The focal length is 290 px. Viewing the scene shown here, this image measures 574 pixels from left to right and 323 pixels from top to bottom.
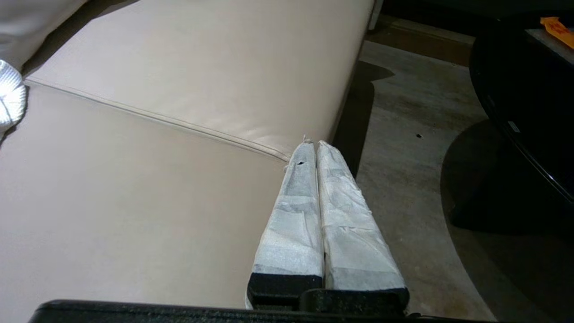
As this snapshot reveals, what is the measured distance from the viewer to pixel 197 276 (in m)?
0.281

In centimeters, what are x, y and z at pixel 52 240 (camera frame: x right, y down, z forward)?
(-23.7, 7.5, 29.0)

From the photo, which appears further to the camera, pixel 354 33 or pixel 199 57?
pixel 354 33

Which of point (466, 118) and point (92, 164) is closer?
point (92, 164)

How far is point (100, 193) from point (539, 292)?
0.989 m

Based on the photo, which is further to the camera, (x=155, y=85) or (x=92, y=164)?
(x=155, y=85)

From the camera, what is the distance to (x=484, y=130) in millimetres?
1106

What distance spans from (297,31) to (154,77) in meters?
0.293

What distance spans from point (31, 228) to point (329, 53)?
0.508 meters

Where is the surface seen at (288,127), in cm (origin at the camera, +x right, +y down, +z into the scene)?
(0.2, -5.6, 42.2)

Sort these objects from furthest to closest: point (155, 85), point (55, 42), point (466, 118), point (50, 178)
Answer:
1. point (466, 118)
2. point (55, 42)
3. point (155, 85)
4. point (50, 178)

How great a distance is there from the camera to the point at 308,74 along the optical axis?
1.644ft

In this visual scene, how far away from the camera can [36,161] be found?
351mm

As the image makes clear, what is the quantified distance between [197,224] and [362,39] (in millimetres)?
522

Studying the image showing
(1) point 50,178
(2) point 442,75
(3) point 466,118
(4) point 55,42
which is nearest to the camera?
(1) point 50,178

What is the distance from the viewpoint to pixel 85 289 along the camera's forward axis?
0.264 meters

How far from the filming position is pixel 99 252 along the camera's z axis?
0.939 feet

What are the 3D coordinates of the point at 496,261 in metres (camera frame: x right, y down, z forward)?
(0.567, 0.258, 0.775)

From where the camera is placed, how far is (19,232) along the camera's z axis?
29.2cm

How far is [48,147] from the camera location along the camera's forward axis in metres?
0.367

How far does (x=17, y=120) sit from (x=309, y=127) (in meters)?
0.400

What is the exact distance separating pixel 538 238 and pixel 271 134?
895mm

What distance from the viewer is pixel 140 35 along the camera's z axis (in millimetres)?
532
